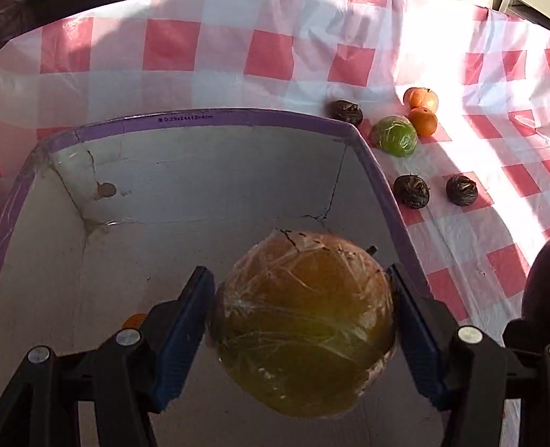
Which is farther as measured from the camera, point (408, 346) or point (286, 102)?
point (286, 102)

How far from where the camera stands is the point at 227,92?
13.59 inches

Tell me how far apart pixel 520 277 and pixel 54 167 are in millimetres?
460

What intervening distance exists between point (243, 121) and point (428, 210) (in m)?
0.222

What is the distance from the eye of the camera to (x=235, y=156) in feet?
0.829

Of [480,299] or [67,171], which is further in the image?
[480,299]

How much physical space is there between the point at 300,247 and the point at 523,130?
552 millimetres

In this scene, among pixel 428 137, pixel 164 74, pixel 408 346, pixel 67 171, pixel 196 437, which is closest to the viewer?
pixel 408 346

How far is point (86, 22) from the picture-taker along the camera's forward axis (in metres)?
0.237

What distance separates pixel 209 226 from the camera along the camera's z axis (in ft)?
0.997

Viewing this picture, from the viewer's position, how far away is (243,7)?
0.921 ft

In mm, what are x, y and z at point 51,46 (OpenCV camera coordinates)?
(-225, -164, 234)

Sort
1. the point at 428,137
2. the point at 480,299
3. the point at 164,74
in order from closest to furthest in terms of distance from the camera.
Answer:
the point at 480,299, the point at 164,74, the point at 428,137

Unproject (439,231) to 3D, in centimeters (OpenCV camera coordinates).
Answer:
(17.1, 1.1, 31.5)

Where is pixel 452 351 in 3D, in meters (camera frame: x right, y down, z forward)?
(0.045, 0.034, 0.072)

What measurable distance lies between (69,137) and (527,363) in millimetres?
281

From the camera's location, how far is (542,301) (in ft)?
0.303

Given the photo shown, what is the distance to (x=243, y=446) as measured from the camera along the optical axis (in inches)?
8.10

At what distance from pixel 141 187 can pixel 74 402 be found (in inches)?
8.85

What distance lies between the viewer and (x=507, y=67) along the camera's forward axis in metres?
0.405

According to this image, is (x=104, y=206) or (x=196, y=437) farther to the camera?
(x=104, y=206)

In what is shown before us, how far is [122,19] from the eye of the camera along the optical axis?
25.0cm

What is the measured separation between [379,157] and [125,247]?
0.293 meters
